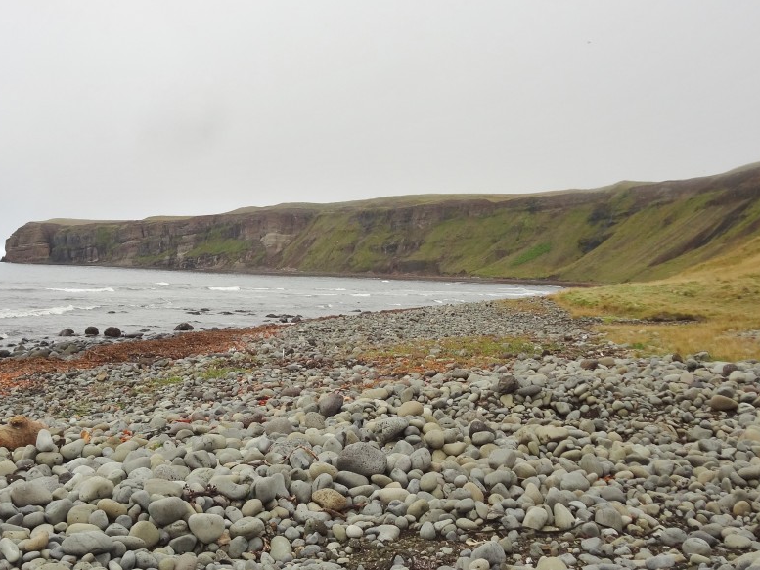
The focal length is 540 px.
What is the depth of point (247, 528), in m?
5.453
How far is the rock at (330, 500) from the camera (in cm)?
601.2
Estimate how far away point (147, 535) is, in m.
5.227
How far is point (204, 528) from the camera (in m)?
5.355
